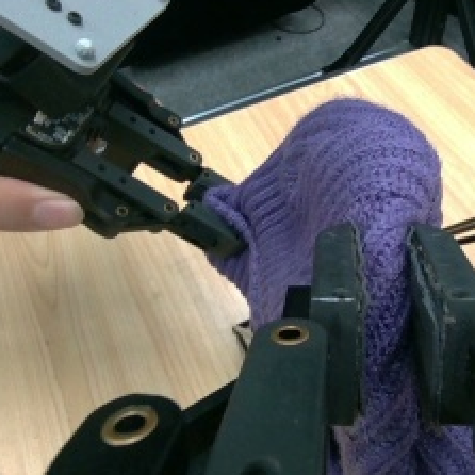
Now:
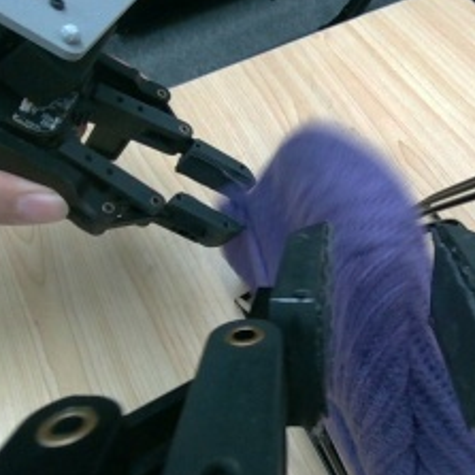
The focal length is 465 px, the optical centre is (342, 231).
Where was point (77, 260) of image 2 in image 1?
[88, 286]
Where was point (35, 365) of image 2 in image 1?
[44, 382]
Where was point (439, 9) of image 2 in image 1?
[432, 66]
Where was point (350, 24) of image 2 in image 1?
[349, 75]
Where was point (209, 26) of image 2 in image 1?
[217, 62]
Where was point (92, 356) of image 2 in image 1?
[97, 376]
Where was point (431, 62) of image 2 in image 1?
[422, 114]
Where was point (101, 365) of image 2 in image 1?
[105, 384]
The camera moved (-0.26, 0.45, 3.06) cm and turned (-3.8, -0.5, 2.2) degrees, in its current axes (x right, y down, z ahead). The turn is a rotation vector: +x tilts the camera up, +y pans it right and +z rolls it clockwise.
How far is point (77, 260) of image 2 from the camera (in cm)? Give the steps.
Same point in image 1: (88, 286)
Lens distortion: small
Corrected for the turn = (88, 286) rotated by (3.8, 0.5, -2.2) degrees = (96, 264)
Disparity in x = 96 − 77 = 19 px
Pixels from centre = 96 − 342 = -246 px
Depth = (focal length × move right − pixels from centre × move ahead) ÷ disparity = (465 × (-0.26) − (-246) × 3.06) ÷ 19 = (-120.9 − (-752.76)) ÷ 19 = 631.86 ÷ 19 = 33.3 cm
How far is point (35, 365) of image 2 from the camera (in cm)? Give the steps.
Same point in image 1: (44, 382)
Lens distortion: small
Corrected for the turn = (44, 382) rotated by (3.8, 0.5, -2.2) degrees = (61, 359)
Disparity in x = 61 − 35 = 26 px
Pixels from centre = 61 − 342 = -281 px
Depth = (focal length × move right − pixels from centre × move ahead) ÷ disparity = (465 × (-0.26) − (-281) × 3.06) ÷ 26 = (-120.9 − (-859.86)) ÷ 26 = 738.96 ÷ 26 = 28.4 cm
